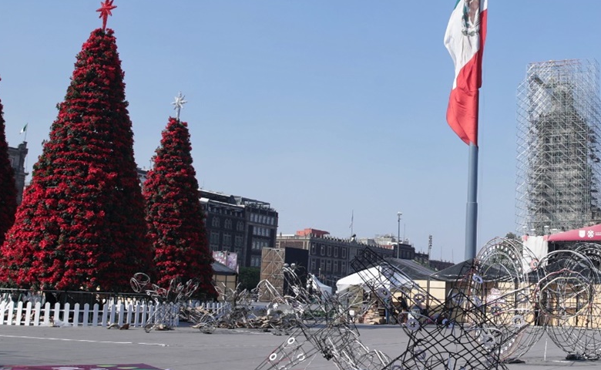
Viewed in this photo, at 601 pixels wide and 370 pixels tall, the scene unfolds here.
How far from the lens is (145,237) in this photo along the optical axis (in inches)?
1037

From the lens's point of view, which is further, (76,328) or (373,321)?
(373,321)

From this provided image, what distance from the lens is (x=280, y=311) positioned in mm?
20182

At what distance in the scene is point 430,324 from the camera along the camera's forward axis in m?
6.48

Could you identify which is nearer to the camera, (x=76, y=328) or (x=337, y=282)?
(x=76, y=328)

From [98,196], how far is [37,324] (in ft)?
13.8

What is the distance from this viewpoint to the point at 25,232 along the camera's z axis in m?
24.6

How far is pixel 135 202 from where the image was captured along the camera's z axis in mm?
26073

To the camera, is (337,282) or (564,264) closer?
(564,264)

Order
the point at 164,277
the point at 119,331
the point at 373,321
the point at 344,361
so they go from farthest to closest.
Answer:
the point at 373,321 → the point at 164,277 → the point at 119,331 → the point at 344,361

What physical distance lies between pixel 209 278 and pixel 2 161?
8.47 metres

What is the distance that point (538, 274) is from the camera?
1211 centimetres

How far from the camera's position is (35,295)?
24.9 meters

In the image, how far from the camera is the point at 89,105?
83.6 feet

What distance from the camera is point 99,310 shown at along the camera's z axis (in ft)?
80.4

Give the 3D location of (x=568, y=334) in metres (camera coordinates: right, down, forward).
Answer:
(5.77, 3.24, 16.61)

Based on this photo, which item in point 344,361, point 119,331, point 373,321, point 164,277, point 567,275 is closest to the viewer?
point 344,361

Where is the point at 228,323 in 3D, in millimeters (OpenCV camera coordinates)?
(-2217, 4281, 24592)

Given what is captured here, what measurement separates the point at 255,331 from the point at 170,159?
30.1 feet

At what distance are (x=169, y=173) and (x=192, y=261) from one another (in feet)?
11.4

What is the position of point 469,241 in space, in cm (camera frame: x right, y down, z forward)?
(359, 120, 1655)

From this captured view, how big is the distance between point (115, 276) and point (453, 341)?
1996 centimetres

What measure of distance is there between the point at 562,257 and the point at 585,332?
1.67 meters
